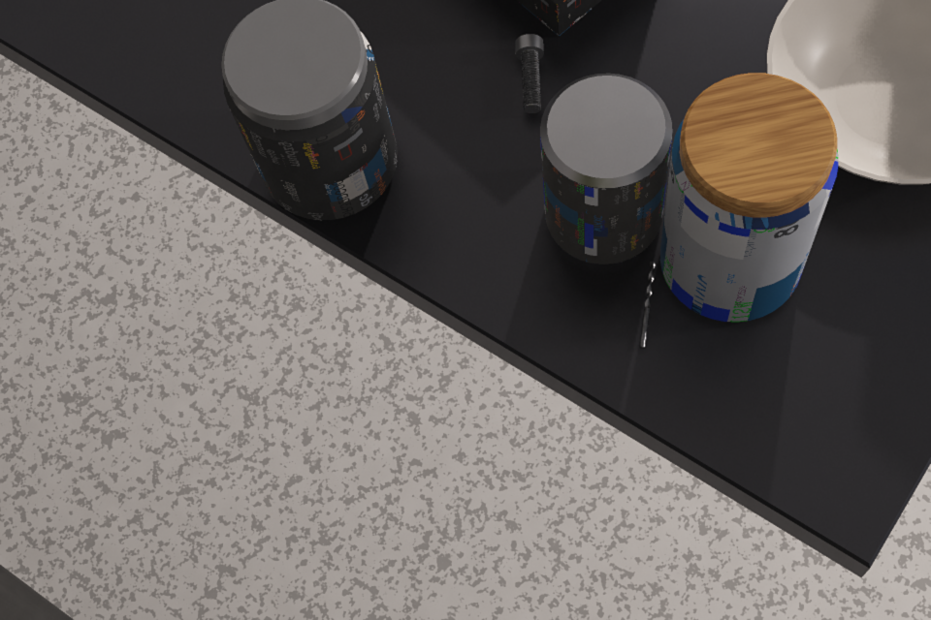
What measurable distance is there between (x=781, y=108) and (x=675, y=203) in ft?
0.251

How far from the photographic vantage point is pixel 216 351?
166.3 centimetres

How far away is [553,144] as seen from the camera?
764mm

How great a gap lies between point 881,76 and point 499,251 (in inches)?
10.73

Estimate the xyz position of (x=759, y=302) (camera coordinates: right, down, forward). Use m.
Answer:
(0.172, -0.004, 0.802)

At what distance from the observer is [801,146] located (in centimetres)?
70.2

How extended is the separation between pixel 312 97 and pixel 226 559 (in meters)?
0.910

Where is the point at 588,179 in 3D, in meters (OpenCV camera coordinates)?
(0.068, -0.072, 0.756)

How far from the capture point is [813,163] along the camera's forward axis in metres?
0.698

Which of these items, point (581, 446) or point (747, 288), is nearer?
point (747, 288)

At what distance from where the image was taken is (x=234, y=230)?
1724 millimetres

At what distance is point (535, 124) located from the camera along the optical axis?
896mm

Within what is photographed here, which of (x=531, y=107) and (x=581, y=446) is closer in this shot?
(x=531, y=107)

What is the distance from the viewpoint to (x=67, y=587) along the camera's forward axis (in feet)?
5.135

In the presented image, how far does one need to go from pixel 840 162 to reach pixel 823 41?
110mm

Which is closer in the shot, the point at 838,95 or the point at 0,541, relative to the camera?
the point at 838,95

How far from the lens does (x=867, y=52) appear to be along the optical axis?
2.925 feet
